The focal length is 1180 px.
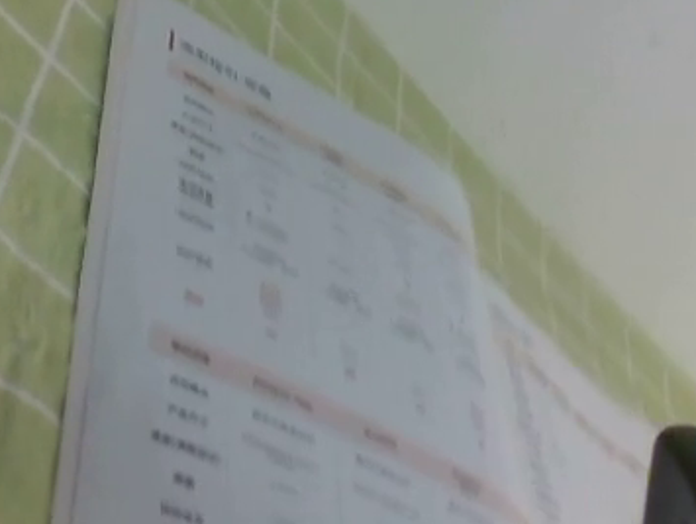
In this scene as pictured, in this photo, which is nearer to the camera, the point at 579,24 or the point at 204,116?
the point at 204,116

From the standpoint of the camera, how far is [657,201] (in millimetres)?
702

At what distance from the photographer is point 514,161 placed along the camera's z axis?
2.248ft

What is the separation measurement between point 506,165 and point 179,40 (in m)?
0.29

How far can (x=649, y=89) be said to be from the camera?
653mm

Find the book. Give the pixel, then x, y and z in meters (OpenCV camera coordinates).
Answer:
[306, 381], at (-0.013, 0.038, 0.381)

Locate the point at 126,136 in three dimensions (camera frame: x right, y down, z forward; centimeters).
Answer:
(-7.1, -4.0, 37.5)

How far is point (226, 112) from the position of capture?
43.5 cm

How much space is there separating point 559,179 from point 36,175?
0.42m

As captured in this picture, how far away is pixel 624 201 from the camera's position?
2.305 feet

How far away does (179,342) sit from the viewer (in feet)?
1.11

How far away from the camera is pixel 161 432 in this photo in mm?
311

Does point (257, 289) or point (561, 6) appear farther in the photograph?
point (561, 6)

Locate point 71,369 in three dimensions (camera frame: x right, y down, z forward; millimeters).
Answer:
(-70, 27, 298)

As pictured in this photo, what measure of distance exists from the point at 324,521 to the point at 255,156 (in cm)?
14.7

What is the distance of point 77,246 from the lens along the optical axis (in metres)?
0.33

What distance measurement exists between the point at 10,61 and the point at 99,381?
10.5cm

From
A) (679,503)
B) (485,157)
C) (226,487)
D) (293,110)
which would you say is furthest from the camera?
(485,157)
